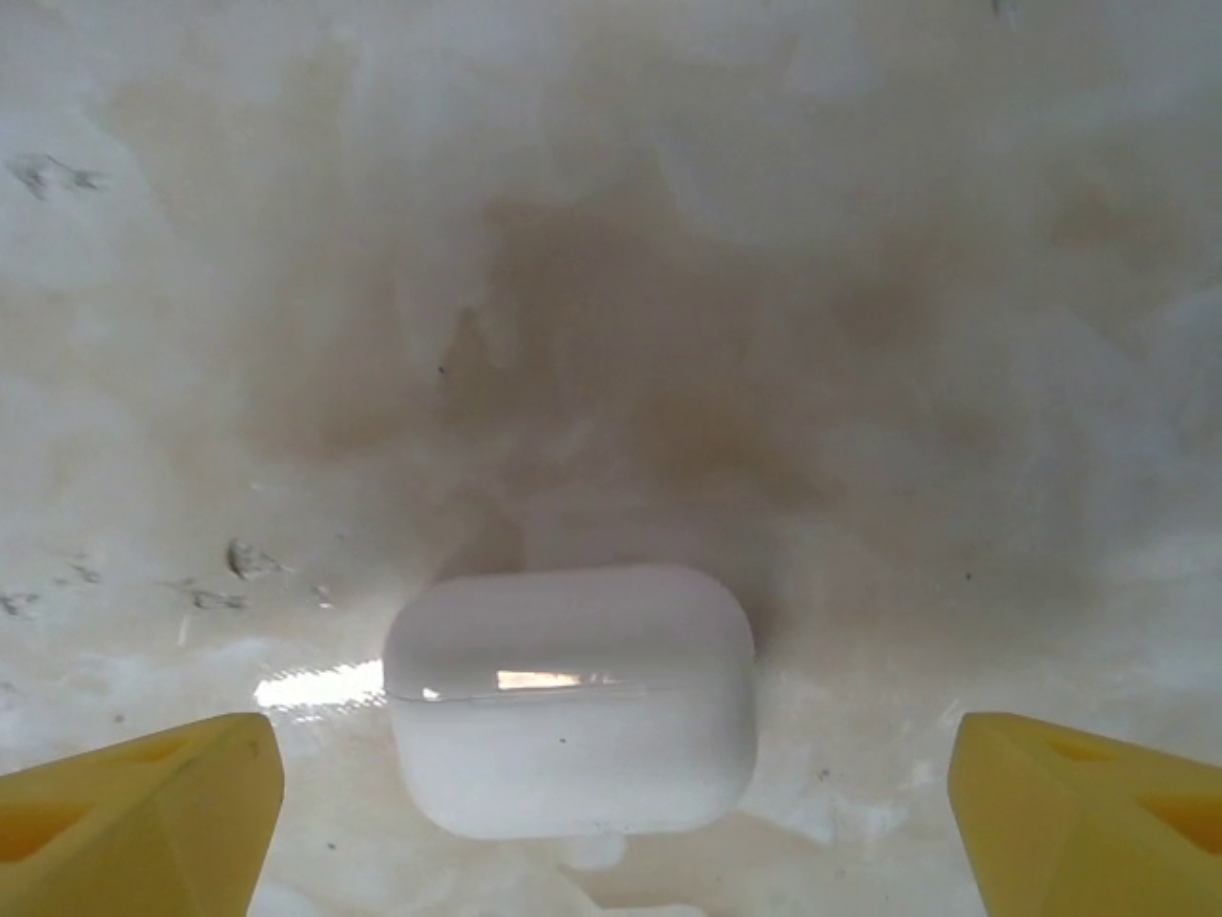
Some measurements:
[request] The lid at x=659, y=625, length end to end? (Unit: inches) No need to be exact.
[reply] 2 in.
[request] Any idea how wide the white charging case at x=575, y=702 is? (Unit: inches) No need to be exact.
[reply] 2 in.
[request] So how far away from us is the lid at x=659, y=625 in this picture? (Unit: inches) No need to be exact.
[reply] 4 in.
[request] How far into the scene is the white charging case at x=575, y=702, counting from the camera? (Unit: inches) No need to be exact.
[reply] 4 in.
